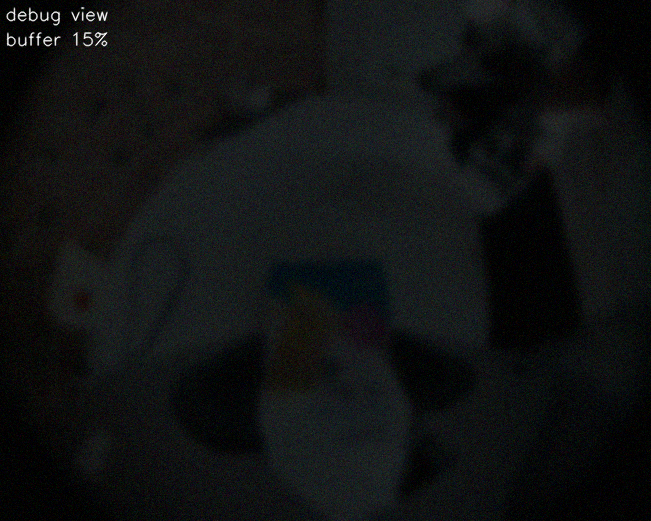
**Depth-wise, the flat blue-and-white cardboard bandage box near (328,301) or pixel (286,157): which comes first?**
The flat blue-and-white cardboard bandage box near (328,301).

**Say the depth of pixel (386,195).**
7.2 inches.

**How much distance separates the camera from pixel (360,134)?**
10.3 inches.

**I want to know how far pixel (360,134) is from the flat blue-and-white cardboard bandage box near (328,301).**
12.8 inches.

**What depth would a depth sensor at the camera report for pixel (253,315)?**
4.9 inches.

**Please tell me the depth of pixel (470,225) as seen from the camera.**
6.6 inches.

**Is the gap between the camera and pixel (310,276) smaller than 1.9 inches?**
Nope.

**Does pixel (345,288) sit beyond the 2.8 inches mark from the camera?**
Yep.

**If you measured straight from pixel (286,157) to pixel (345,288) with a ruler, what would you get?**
9.0 inches.

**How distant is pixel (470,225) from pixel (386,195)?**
5.2 inches.

